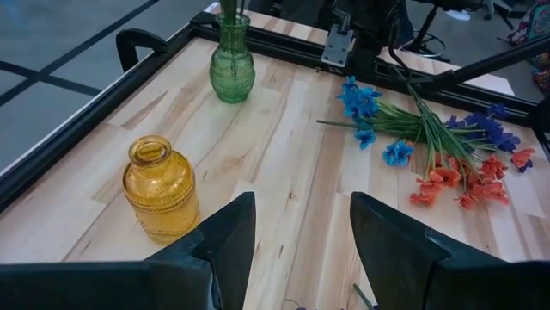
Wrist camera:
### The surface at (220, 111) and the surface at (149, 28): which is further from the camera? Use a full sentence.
Between the surface at (220, 111) and the surface at (149, 28), the more distant from the lens is the surface at (149, 28).

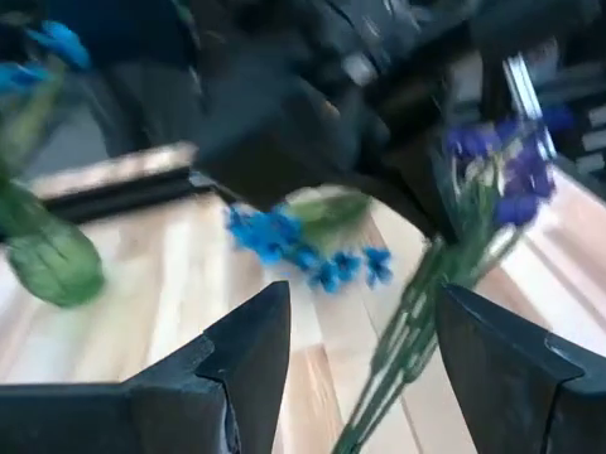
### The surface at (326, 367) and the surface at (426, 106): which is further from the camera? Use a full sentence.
Between the surface at (326, 367) and the surface at (426, 106), the more distant from the lens is the surface at (326, 367).

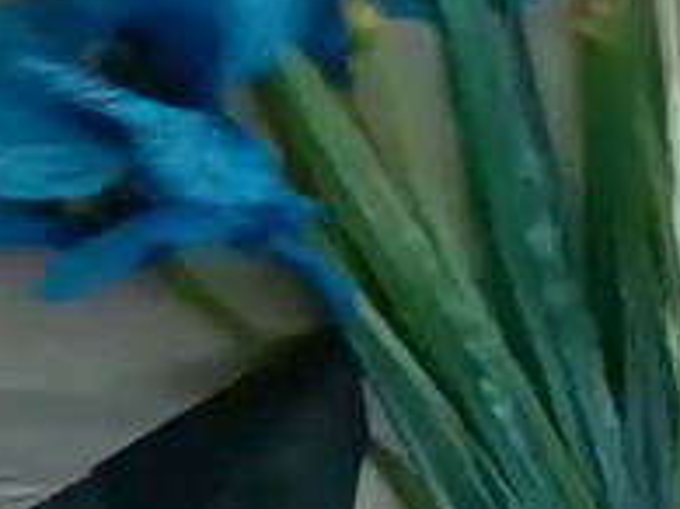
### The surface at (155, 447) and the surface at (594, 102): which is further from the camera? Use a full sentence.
Between the surface at (155, 447) and the surface at (594, 102), the more distant from the lens is the surface at (594, 102).

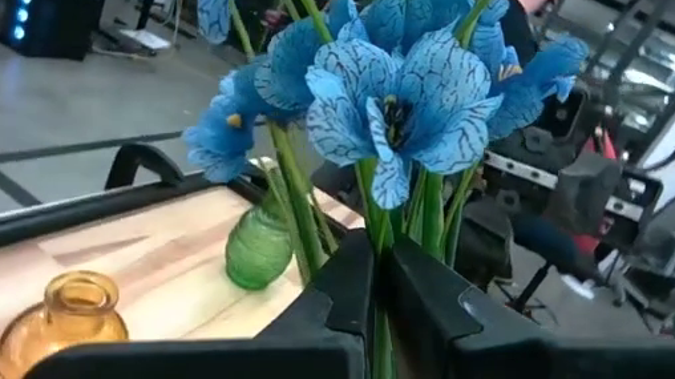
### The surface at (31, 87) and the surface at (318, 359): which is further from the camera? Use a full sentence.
Between the surface at (31, 87) and the surface at (318, 359), the more distant from the lens is the surface at (31, 87).

